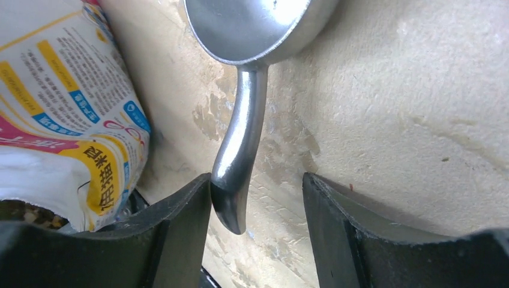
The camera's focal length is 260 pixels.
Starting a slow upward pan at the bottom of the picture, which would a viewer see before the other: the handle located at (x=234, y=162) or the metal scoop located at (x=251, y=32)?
the handle
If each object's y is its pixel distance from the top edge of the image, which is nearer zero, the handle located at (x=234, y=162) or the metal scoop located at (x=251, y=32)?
the metal scoop
